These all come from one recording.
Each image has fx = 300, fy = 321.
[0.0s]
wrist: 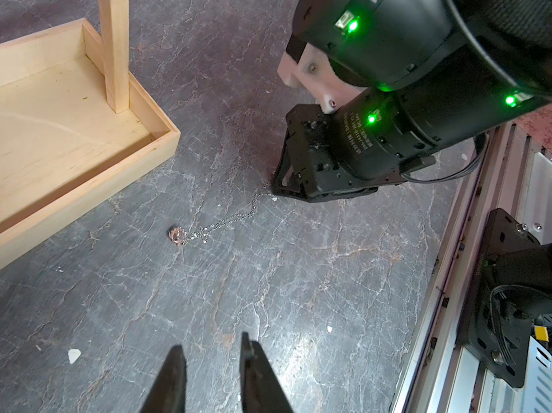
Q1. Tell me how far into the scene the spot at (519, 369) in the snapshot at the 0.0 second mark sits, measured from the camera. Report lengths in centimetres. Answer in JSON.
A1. {"answer_cm": 37.3}

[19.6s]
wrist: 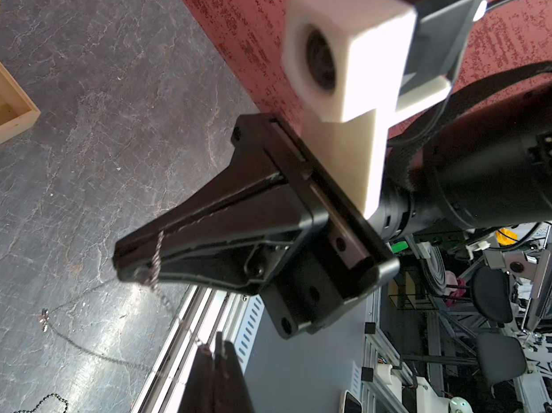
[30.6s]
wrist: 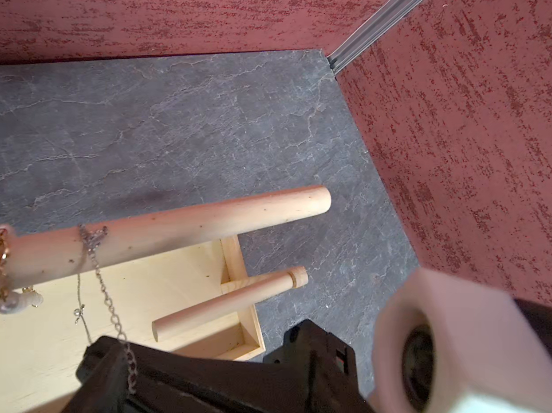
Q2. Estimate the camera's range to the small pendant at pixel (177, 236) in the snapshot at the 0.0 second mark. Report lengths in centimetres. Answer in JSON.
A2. {"answer_cm": 26.2}

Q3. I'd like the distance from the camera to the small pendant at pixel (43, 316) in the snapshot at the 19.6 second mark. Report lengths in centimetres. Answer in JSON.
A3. {"answer_cm": 28.2}

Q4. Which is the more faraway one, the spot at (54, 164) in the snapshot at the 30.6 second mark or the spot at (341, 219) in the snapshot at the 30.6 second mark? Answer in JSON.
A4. {"answer": "spot at (341, 219) in the snapshot at the 30.6 second mark"}

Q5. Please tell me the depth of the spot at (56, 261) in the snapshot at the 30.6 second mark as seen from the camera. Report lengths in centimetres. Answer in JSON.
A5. {"answer_cm": 9.8}

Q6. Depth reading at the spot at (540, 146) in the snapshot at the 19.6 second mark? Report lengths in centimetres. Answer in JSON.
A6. {"answer_cm": 14.5}

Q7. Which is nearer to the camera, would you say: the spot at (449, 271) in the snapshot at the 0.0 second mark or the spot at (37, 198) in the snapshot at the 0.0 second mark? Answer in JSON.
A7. {"answer": "spot at (37, 198) in the snapshot at the 0.0 second mark"}

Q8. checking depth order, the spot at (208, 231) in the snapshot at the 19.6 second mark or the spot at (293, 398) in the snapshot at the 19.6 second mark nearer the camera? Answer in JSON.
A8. {"answer": "spot at (208, 231) in the snapshot at the 19.6 second mark"}

